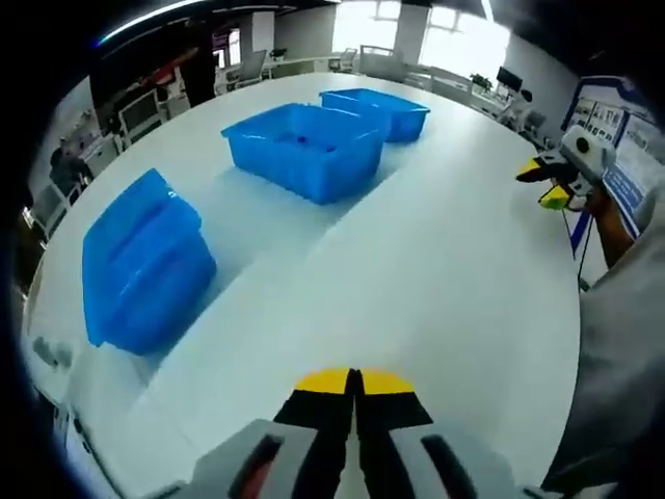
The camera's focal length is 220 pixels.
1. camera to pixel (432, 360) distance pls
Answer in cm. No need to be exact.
13 centimeters or so.
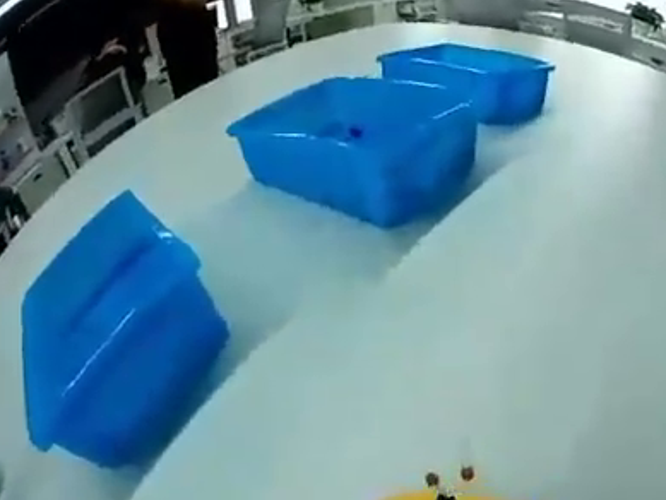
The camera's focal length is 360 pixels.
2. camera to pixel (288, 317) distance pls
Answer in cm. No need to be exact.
19 centimeters or so.
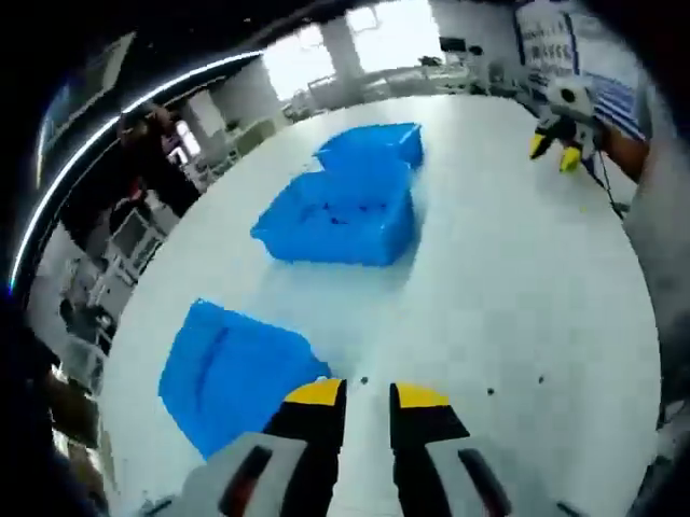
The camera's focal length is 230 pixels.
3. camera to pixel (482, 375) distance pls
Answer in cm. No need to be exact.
14 centimeters or so.
